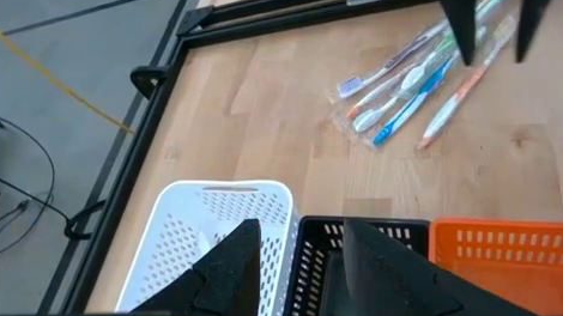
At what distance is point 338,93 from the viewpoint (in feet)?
1.582

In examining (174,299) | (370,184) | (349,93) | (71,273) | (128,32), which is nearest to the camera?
(174,299)

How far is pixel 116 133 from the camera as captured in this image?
6.746 feet

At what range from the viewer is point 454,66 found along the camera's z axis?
445mm

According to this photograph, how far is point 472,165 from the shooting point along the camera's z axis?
1.238ft

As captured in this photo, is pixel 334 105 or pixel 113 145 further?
pixel 113 145

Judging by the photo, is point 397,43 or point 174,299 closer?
point 174,299

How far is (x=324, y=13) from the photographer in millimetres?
559

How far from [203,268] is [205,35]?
61.6 centimetres

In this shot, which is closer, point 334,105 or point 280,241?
point 280,241

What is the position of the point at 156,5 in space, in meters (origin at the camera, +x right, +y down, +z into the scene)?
(-0.878, -1.070, 2.684)

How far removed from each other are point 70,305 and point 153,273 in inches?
6.33

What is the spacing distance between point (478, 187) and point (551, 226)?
9.2cm

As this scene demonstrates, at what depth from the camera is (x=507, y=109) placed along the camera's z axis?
1.298 feet

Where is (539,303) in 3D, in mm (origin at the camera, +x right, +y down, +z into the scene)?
(196, 111, 299)

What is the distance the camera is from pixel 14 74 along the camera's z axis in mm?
2949

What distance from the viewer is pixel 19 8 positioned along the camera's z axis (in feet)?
12.223

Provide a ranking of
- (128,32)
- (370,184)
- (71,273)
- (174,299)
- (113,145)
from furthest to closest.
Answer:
(128,32), (113,145), (71,273), (370,184), (174,299)

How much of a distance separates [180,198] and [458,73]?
13.07 inches

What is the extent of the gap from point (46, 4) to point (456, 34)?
4208 millimetres

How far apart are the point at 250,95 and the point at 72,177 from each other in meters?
1.807

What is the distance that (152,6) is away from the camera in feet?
8.817

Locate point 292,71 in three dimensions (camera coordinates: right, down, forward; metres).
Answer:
(0.015, -0.119, 0.538)
